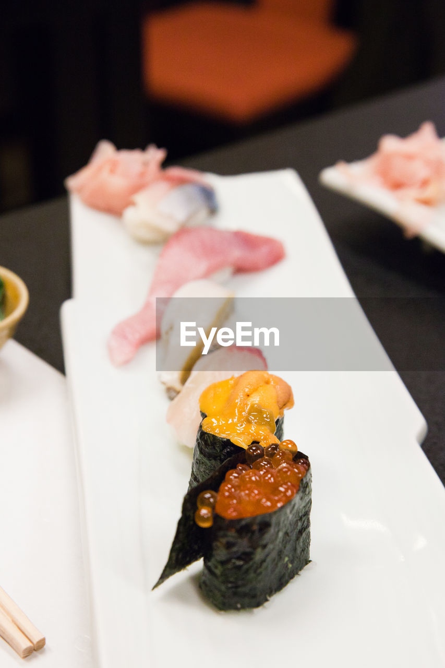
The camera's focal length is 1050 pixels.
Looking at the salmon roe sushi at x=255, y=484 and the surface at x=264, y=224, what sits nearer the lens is the salmon roe sushi at x=255, y=484.
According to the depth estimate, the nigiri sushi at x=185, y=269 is 47 cm from the camera.
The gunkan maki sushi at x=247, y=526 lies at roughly 32 cm from the camera.
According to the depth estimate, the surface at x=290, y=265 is 50 cm from the camera.
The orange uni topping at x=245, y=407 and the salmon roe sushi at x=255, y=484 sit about 4 cm from each other.
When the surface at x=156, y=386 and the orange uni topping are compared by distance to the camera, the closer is the orange uni topping.
